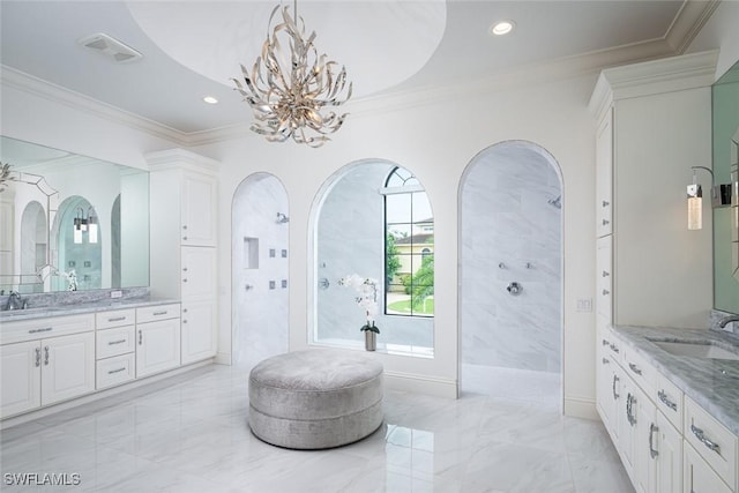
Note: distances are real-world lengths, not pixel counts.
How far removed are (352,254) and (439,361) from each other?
296 cm

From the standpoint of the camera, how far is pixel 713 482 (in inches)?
46.4

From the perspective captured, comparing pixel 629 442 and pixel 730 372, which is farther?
pixel 629 442

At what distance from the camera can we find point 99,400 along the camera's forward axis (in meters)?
3.57

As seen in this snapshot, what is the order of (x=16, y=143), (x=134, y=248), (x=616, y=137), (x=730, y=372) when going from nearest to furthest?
(x=730, y=372) < (x=616, y=137) < (x=16, y=143) < (x=134, y=248)

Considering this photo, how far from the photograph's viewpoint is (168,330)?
13.6 ft

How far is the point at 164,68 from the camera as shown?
332cm

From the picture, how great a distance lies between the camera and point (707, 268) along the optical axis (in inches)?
92.3

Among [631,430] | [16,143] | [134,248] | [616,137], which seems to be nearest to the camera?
[631,430]

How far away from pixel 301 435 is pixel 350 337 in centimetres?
369

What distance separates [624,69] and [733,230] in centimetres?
119

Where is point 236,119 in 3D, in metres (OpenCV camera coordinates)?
(-1.60, -1.52, 4.54)

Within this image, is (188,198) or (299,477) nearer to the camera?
(299,477)

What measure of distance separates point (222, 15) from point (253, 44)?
0.40 meters

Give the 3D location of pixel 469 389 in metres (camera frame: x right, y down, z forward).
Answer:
(1.02, 1.46, 3.85)

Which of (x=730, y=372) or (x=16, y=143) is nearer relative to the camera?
(x=730, y=372)

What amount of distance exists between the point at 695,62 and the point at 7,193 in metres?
5.36

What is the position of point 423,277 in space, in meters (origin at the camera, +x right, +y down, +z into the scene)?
(0.86, 0.50, 6.04)

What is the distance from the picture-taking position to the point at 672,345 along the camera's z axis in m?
2.09

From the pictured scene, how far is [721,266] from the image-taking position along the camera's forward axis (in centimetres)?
227

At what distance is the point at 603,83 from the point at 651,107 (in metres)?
0.35

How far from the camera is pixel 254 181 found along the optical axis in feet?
15.9

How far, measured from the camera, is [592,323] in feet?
10.3
